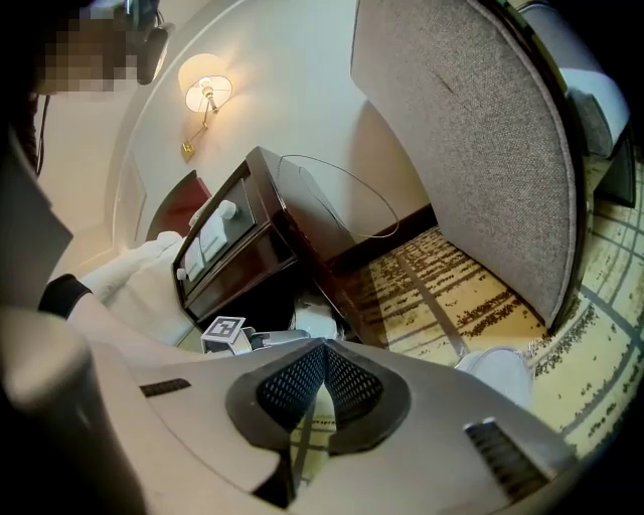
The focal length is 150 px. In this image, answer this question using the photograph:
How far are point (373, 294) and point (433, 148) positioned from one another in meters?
0.471

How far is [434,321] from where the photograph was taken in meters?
0.294

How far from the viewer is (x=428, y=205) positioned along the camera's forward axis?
1.995 feet

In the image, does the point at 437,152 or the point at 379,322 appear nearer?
the point at 437,152

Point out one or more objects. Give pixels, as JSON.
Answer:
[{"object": "slipper", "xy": [500, 375]}]

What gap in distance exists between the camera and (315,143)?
58.1cm

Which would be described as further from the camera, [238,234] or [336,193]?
[336,193]

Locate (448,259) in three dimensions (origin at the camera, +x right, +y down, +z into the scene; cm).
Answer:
(41.9, -0.6, 41.6)

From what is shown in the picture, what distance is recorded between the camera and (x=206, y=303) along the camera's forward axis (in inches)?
13.20

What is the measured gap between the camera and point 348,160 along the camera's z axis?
593mm

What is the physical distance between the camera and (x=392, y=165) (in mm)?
570

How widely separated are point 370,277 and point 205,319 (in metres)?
0.618

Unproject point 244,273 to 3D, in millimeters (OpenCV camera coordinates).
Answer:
(-144, 23, 268)

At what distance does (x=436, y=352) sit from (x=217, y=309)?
1.647 feet

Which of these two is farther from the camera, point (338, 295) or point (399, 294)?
point (399, 294)

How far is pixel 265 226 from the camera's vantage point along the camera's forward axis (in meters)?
0.225

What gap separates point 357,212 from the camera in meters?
0.681

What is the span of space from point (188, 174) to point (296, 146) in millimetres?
720
